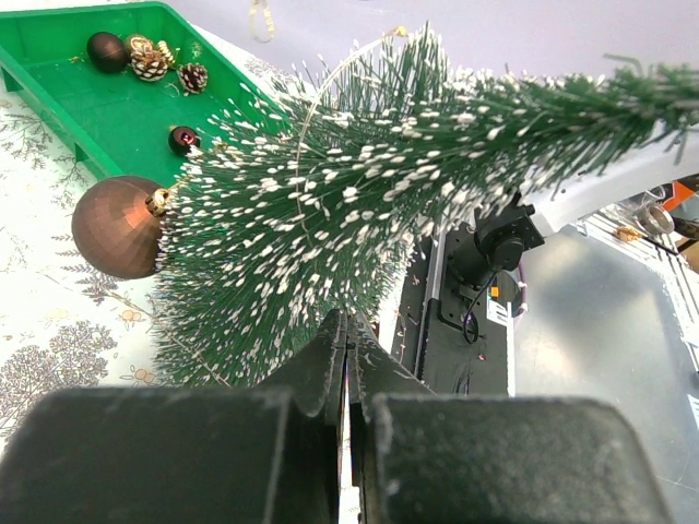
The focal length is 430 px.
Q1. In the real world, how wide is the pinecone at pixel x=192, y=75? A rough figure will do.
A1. about 37 mm

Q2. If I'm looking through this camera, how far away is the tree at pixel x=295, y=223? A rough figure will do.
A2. about 147 mm

